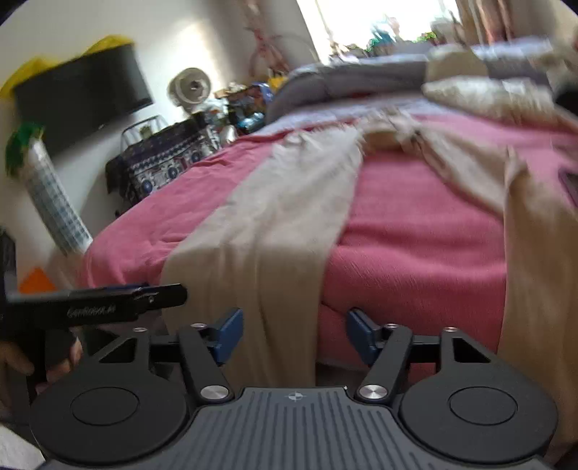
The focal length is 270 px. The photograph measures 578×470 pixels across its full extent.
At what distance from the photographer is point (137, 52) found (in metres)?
1.21

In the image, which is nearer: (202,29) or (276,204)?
(276,204)

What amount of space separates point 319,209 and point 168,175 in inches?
55.99

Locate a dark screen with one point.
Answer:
(79, 97)

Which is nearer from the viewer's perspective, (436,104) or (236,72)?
(436,104)

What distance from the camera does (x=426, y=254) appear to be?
0.551 ft

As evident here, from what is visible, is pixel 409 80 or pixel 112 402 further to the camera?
pixel 409 80

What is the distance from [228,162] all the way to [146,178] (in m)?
0.96

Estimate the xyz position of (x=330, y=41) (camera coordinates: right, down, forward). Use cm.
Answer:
(39.8, -236.1, 234.7)

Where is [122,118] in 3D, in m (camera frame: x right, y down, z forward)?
(-1.074, -0.815, 1.263)

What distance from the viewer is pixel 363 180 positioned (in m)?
0.28

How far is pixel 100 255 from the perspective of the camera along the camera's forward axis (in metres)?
0.34

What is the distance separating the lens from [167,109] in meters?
1.56

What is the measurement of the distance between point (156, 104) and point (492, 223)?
1.98 meters

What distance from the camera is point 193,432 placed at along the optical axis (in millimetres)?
41

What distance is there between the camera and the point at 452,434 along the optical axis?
37mm

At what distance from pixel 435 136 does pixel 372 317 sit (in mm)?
281

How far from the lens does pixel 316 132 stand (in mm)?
535
